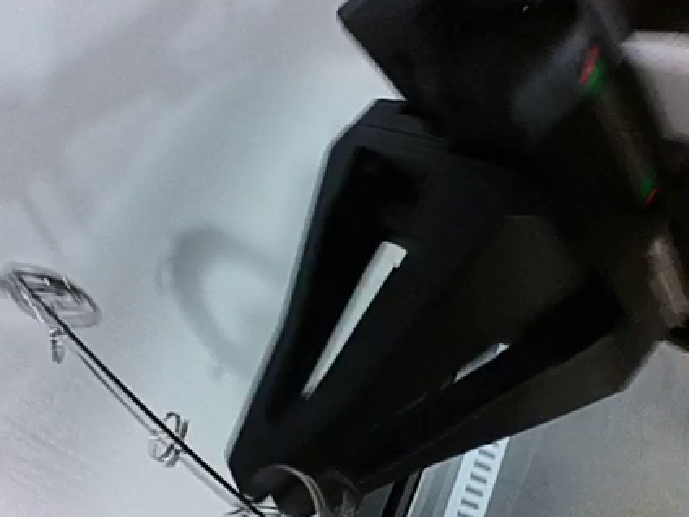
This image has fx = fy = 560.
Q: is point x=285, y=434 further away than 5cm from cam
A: yes
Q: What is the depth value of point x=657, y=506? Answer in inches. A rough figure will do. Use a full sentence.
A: From the viewpoint of this photo, point x=657, y=506 is 19in away.
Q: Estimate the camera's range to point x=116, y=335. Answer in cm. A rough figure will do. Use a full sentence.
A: The depth of point x=116, y=335 is 34cm.
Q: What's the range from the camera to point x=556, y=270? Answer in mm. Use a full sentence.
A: Point x=556, y=270 appears at a camera distance of 76mm.
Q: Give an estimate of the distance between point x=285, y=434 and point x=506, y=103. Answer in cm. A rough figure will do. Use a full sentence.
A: The Euclidean distance from point x=285, y=434 to point x=506, y=103 measures 7cm.
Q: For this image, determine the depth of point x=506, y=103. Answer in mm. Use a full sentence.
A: The depth of point x=506, y=103 is 64mm.
